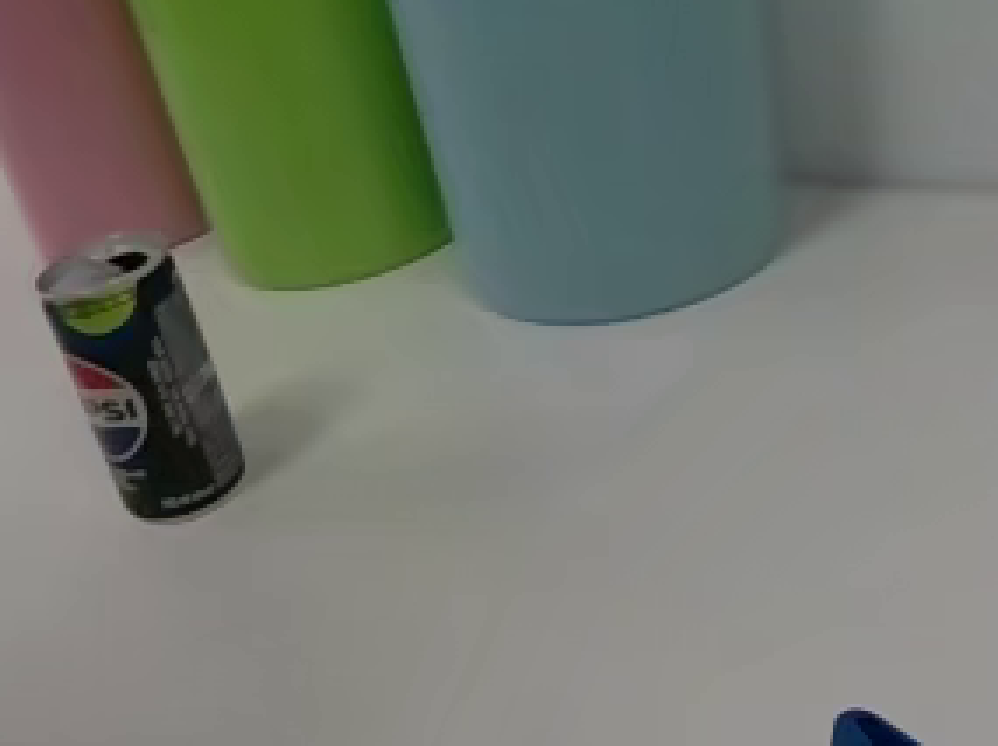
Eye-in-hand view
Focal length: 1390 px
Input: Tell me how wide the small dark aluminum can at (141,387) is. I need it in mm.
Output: 52 mm
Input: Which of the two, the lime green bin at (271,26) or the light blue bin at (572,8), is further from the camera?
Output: the lime green bin
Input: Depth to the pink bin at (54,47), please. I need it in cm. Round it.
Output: 74 cm
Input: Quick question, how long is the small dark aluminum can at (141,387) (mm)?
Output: 110 mm
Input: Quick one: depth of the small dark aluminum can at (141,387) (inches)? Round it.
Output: 20 in
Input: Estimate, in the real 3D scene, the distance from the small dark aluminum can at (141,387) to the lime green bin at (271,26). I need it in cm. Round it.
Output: 21 cm
